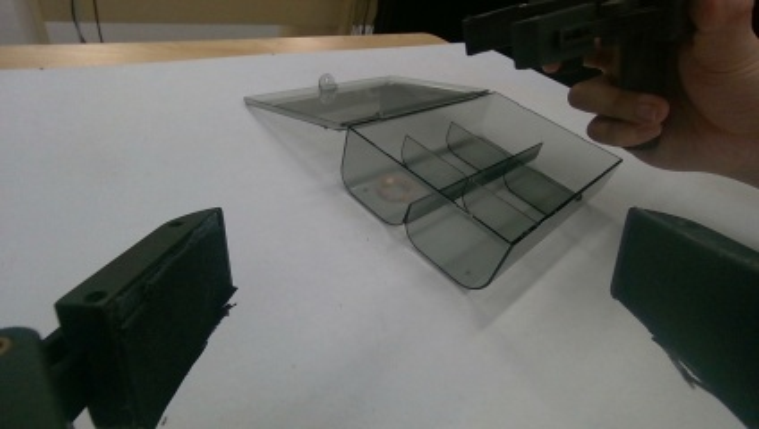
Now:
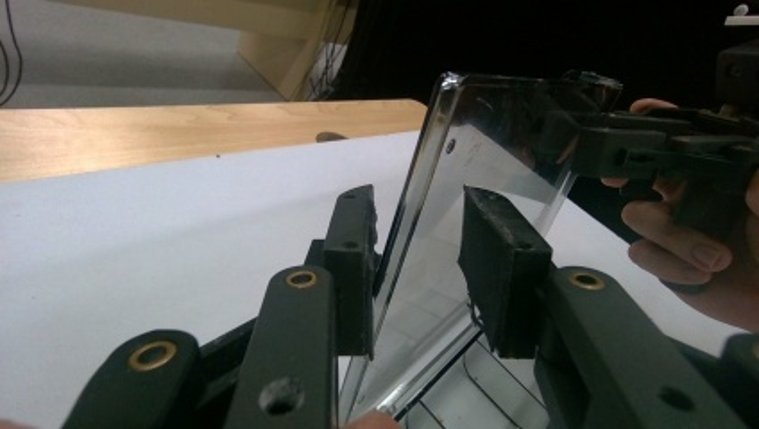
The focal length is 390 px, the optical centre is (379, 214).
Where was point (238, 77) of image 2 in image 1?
hidden
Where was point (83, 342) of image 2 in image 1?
[211, 117]
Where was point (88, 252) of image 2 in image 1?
[205, 88]
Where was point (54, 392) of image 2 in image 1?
[203, 131]
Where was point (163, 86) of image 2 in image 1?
hidden
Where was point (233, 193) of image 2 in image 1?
[285, 70]
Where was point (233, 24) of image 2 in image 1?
[272, 21]
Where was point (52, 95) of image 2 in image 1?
hidden
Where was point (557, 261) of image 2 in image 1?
[544, 115]
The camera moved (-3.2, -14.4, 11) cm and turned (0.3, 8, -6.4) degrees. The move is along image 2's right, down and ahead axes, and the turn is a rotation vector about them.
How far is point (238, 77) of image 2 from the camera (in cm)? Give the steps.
Same point in image 1: hidden, so can't triangulate
Depth ≈ 184.0 cm
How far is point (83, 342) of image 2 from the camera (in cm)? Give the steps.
Same point in image 1: (211, 117)
Lens distortion: small
Corrected for the turn = (211, 117) rotated by (-0.3, -8, 6.4) degrees = (155, 90)
Disparity in y = 90 - 342 = -252 px
Pixels from centre = 90 - 214 = -124 px
Depth = (focal length · move down - pixels from centre · move ahead) / disparity = (390 · (-14.4) - (-124) · 11) / (-252) = (-5616 - (-1364)) / (-252) = -4252 / (-252) = 16.9 cm
